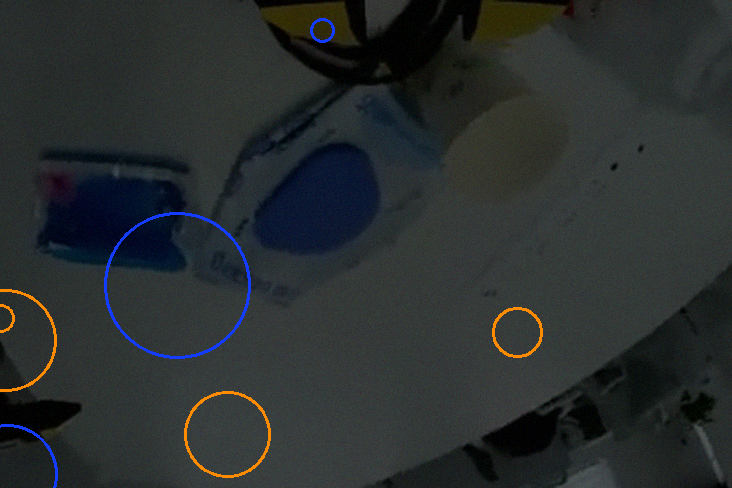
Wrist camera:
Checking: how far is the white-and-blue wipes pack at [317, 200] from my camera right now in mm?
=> 284
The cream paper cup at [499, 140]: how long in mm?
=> 92
